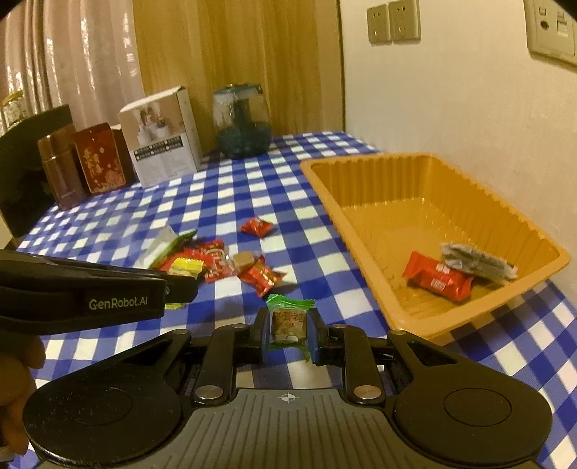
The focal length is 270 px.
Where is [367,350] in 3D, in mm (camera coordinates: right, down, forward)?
(25, 31, 77)

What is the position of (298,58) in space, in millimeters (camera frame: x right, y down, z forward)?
(27, -471, 547)

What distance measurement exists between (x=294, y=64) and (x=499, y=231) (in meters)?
0.584

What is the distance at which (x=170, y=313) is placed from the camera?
240 millimetres

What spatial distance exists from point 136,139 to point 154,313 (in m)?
0.488

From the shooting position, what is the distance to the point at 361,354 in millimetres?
74

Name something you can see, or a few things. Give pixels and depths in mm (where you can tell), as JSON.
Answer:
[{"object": "orange plastic tray", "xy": [364, 180], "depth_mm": 349}, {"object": "green-edged candy packet", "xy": [289, 321], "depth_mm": 128}, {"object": "grey packet", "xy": [476, 262], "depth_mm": 206}, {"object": "brown canister", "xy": [60, 170]}, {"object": "red packet", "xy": [438, 276], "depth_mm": 213}]

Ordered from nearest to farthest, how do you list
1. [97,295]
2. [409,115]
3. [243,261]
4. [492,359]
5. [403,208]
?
[97,295] → [492,359] → [243,261] → [403,208] → [409,115]

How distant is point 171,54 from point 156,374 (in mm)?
677

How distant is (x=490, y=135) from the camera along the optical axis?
0.259 metres

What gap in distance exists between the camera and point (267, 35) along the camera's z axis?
1.623 ft

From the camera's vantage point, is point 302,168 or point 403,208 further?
point 403,208

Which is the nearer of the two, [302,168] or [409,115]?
[302,168]

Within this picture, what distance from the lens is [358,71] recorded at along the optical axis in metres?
0.528

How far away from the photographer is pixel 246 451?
40mm

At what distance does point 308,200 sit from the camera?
39.0 centimetres

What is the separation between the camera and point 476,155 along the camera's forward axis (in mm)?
296

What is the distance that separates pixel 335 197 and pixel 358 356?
0.299 m
